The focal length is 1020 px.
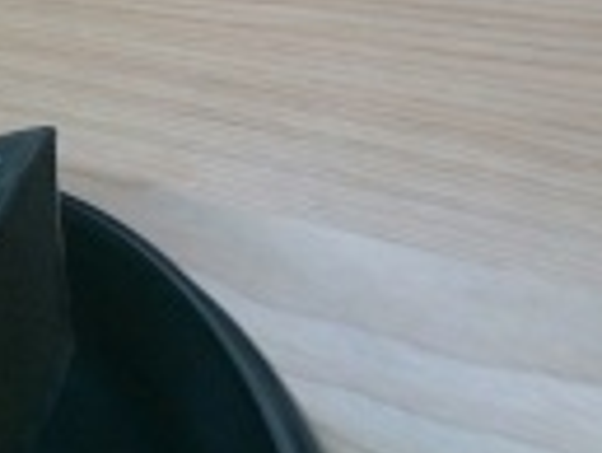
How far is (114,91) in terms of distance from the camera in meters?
0.25

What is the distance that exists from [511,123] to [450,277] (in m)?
0.04

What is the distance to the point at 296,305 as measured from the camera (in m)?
0.20

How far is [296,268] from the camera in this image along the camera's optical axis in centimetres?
20.5

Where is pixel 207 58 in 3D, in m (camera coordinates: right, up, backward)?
(-0.022, 0.041, -0.242)

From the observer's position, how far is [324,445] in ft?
0.61

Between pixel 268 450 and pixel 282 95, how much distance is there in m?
0.10

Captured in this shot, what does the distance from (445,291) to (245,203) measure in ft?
0.16

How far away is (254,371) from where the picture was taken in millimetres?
155

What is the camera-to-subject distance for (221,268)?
0.692ft

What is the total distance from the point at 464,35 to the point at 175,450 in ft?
0.36

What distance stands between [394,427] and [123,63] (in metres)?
0.12

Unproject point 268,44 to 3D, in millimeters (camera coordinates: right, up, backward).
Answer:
(-8, 43, -238)

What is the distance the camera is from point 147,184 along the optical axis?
0.748 feet

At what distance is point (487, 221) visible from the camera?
0.20 metres

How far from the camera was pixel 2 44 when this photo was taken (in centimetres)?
26.8

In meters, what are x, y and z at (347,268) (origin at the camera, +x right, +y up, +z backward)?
(0.009, -0.008, -0.202)
